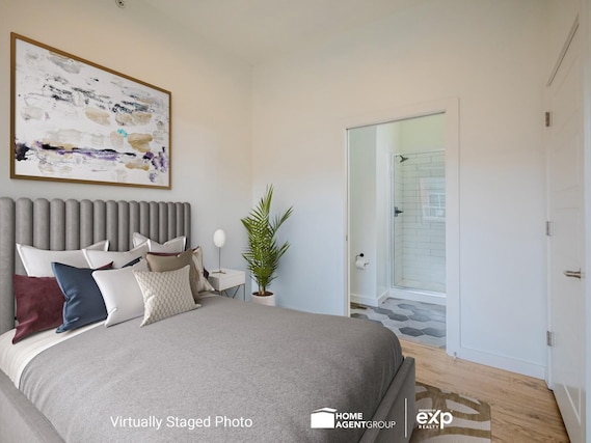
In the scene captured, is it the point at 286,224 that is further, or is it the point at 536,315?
the point at 286,224

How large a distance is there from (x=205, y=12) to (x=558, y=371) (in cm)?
399

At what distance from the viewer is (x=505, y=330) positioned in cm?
253

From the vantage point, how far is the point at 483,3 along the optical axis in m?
2.60

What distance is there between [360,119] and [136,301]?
263cm

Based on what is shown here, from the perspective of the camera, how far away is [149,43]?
2.74 m

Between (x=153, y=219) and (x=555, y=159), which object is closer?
(x=555, y=159)

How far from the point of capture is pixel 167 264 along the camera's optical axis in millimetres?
2114

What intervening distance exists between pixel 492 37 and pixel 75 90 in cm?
330

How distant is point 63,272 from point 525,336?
10.7ft

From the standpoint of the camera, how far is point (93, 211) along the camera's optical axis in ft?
7.34

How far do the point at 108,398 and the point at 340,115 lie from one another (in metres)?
3.12

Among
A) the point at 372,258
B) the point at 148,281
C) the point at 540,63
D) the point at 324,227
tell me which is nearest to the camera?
the point at 148,281

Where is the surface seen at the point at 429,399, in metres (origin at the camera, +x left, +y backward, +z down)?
(-0.88, -2.06, 1.18)

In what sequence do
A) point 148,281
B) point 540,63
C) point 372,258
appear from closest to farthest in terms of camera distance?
point 148,281 → point 540,63 → point 372,258

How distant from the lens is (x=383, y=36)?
3068 millimetres

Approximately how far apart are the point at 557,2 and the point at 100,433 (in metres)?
3.35

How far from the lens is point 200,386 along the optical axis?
1.10 meters

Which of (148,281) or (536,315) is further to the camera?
(536,315)

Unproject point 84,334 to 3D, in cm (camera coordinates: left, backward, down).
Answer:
(113, -158, 60)

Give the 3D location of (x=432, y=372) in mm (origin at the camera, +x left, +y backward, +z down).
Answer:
(-1063, -2440, 1182)

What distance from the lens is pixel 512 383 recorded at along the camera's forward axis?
2320 millimetres

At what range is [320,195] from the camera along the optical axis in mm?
3505
